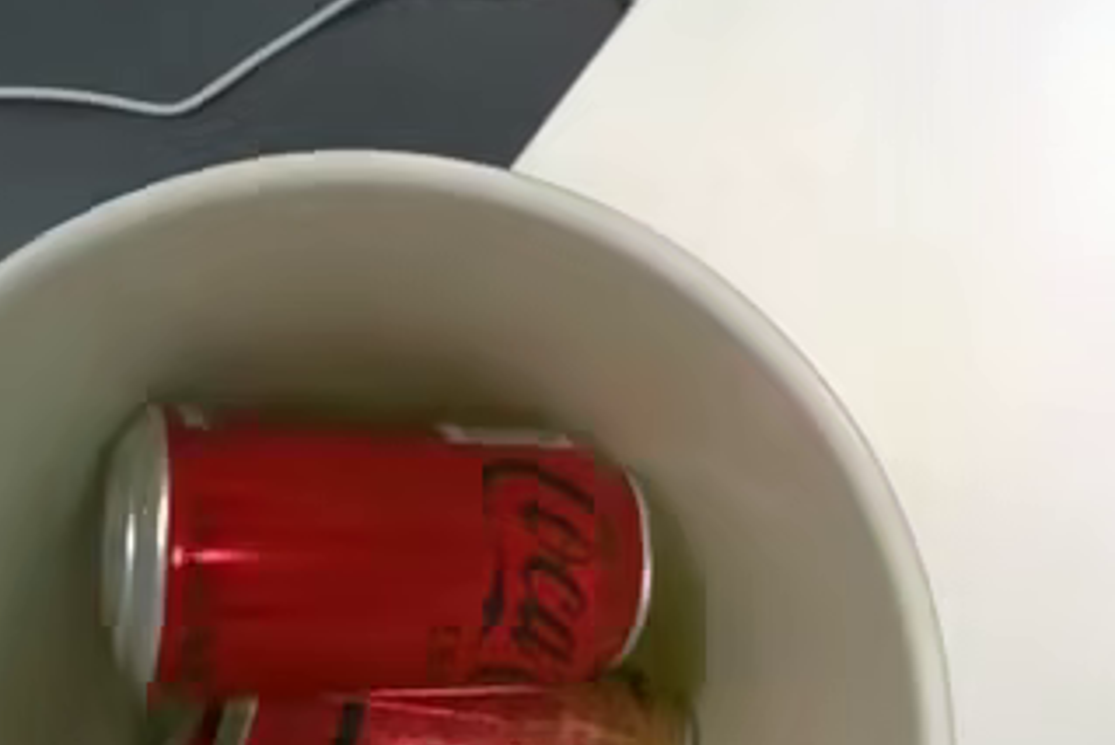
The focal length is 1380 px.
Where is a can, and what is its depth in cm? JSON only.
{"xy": [239, 554], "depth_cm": 28.8}
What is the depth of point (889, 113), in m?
0.512
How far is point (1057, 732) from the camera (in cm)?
47.4
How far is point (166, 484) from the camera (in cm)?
28.5
